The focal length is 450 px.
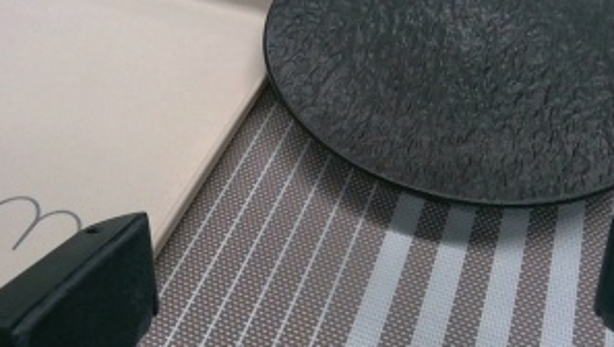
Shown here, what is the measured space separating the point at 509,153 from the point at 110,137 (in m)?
0.190

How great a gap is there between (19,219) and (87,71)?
0.094 metres

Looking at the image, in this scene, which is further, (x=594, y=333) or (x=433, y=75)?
(x=433, y=75)

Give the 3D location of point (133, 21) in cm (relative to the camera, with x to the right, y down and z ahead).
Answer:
(-10.3, -9.0, 27.9)

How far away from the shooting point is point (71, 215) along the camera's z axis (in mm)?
203

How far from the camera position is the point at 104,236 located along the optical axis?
79 millimetres

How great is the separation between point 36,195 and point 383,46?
0.607 feet

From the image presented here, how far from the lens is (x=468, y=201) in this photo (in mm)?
169

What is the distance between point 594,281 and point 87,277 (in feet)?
0.607

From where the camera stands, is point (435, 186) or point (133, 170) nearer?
point (435, 186)

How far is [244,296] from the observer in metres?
0.179

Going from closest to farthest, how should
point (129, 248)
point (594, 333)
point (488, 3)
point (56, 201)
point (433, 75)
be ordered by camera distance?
point (129, 248), point (594, 333), point (56, 201), point (433, 75), point (488, 3)

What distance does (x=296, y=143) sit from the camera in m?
0.222

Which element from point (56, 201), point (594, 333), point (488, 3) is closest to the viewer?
point (594, 333)

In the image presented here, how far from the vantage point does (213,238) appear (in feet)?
0.639

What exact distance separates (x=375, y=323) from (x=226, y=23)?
0.639ft

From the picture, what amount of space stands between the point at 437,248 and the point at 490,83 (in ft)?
0.314

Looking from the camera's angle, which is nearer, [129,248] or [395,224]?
[129,248]

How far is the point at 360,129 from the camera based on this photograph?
0.202 m

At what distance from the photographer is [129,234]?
0.264 ft

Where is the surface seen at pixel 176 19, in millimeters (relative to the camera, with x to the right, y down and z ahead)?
(-77, -92, 279)

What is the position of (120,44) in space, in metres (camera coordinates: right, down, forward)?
(-0.106, -0.074, 0.269)

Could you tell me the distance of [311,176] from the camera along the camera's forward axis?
0.210m
